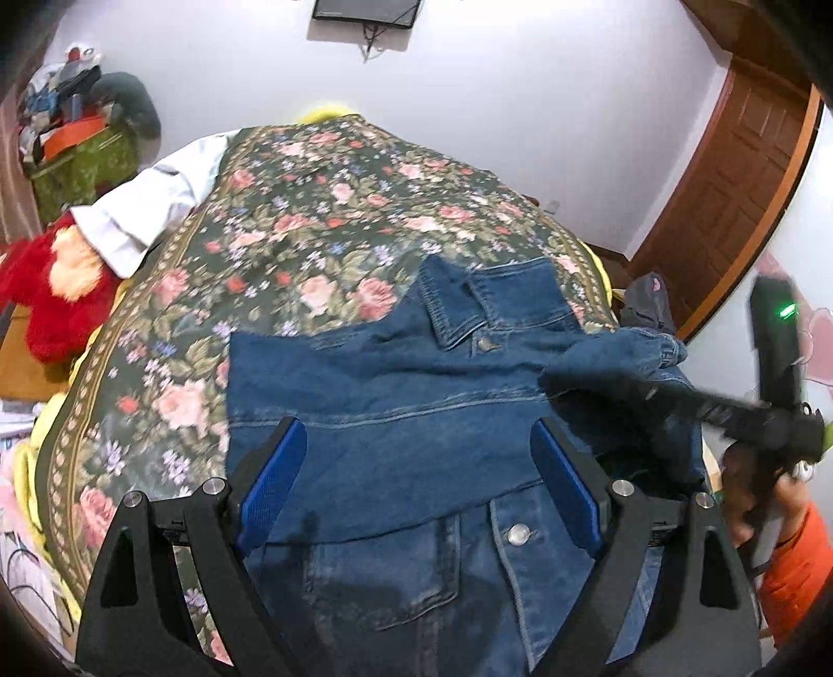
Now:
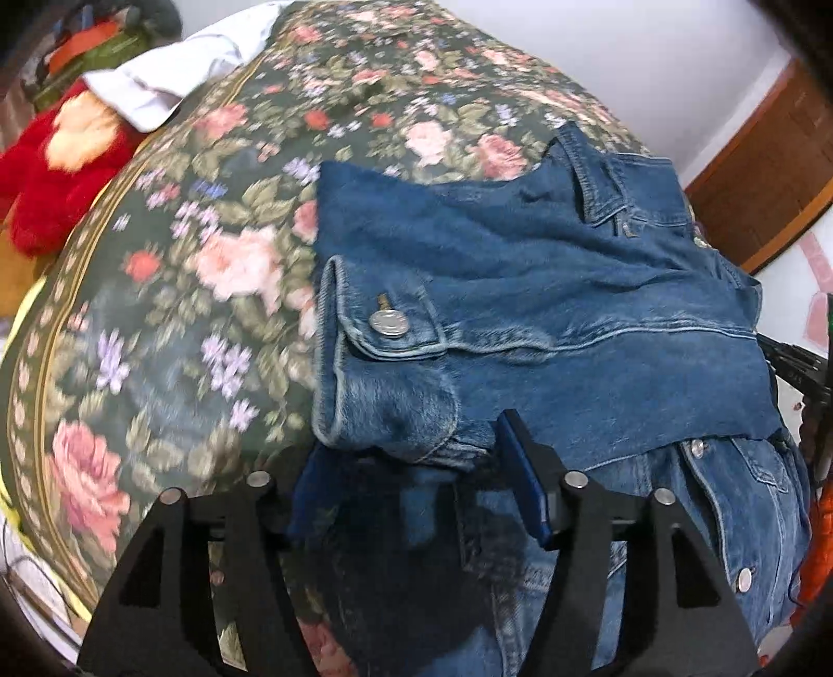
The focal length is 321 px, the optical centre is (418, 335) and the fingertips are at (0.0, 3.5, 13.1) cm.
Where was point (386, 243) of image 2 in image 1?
[266, 392]
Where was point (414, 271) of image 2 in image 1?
[284, 410]
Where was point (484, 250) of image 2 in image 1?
[337, 390]
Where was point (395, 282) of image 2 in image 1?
[271, 420]
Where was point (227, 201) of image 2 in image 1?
[176, 359]
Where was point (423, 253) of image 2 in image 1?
[291, 398]
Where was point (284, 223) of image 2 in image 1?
[210, 376]
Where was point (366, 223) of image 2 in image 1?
[253, 380]
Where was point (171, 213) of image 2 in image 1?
[142, 368]
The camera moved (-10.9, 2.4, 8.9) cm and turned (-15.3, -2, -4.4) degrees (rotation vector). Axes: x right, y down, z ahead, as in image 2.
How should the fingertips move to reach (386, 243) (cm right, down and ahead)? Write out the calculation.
Match in image 1: (266, 392)
Lens distortion: too large to triangulate
Estimated depth ≈ 18.0 cm
Right of the camera ≈ -1.9 cm
Down from the camera ≈ -5.3 cm
Offset = (right, down, depth) − fingertips = (-1.9, -5.3, 18.0) − (0.0, 3.5, 13.1) = (-1.9, -8.8, 4.9) cm
Is that point where the fingertips would close? no
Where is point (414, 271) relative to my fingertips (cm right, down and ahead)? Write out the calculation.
Match in image 1: (284, 410)
Lens distortion: too large to triangulate
Estimated depth ≈ 18.1 cm
Right of the camera = (x − centre x) × depth ÷ focal length = (414 − 418) × 18.1 ÷ 321 = -0.2 cm
Down from the camera = (y − centre y) × depth ÷ focal length = (271 − 335) × 18.1 ÷ 321 = -3.6 cm
Offset = (right, down, depth) − fingertips = (-0.2, -3.6, 18.1) − (0.0, 3.5, 13.1) = (-0.2, -7.1, 5.0) cm
Is that point where the fingertips would close? no
